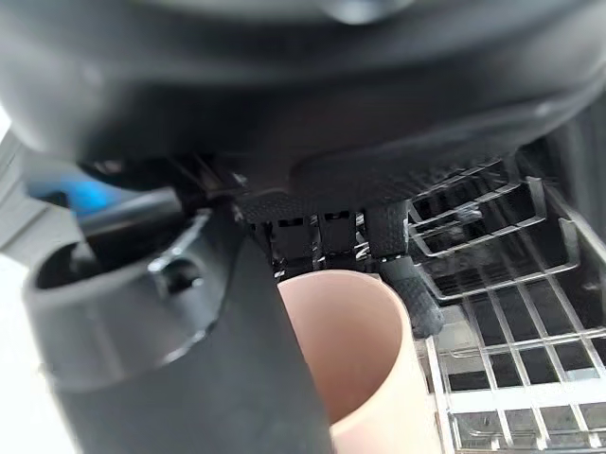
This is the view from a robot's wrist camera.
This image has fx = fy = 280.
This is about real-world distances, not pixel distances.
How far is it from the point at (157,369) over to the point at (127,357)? 0.5 centimeters
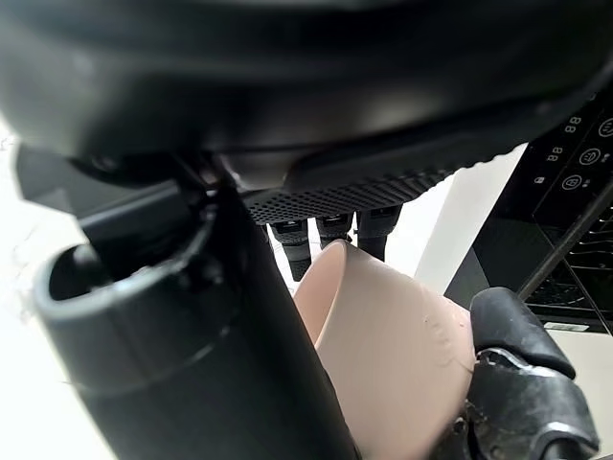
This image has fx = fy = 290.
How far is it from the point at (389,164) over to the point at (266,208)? 4.0 centimeters
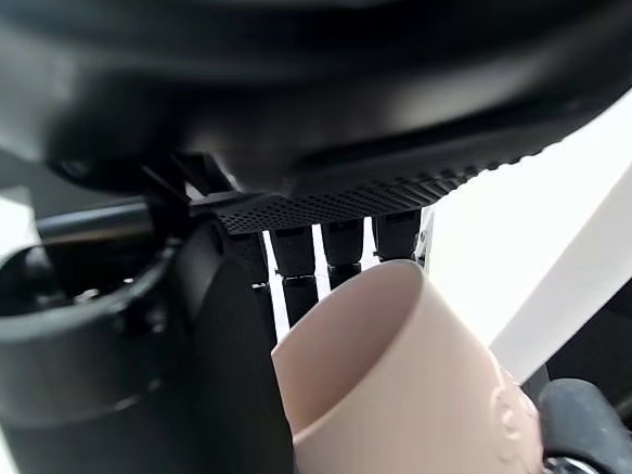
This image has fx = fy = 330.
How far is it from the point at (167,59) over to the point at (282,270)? 10.5 centimeters
